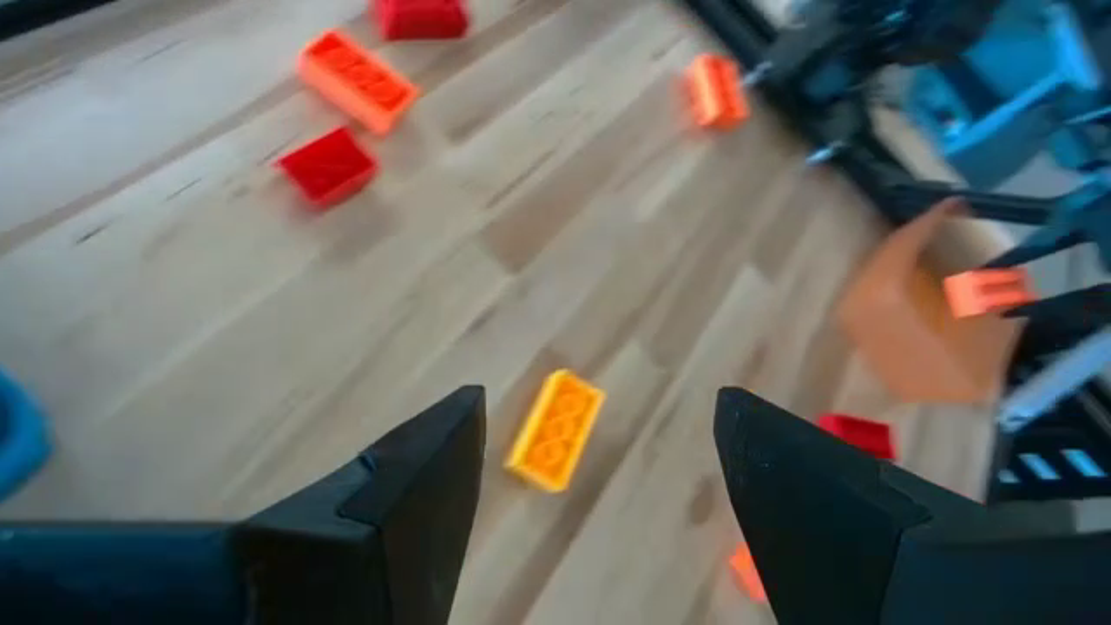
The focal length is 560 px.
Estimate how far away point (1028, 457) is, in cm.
68.3
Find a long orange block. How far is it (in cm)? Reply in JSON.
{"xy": [341, 70], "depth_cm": 34.5}
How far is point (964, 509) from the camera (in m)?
0.06
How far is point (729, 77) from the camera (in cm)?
52.1
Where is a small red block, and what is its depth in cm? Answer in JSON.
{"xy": [330, 167], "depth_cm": 32.0}
